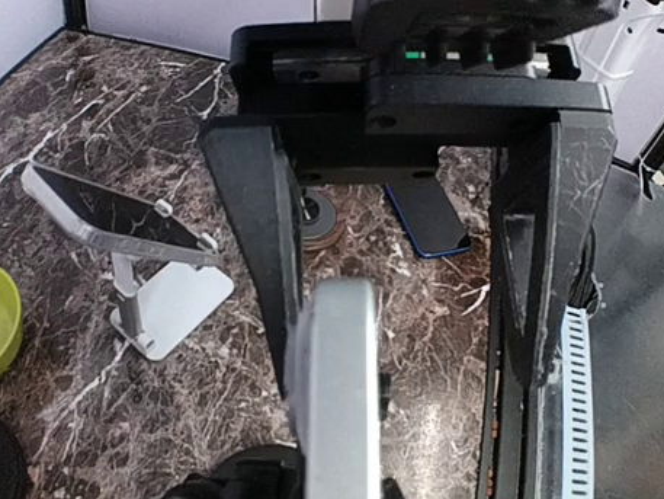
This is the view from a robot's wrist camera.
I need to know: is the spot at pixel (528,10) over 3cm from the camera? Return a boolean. True
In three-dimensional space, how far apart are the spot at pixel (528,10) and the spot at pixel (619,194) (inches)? About 29.4in.
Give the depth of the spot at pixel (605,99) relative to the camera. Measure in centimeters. About 12.1cm.
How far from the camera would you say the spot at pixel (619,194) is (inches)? About 27.0in.
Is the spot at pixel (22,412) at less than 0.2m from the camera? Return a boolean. False
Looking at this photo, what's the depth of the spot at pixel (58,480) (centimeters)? About 32.8cm.
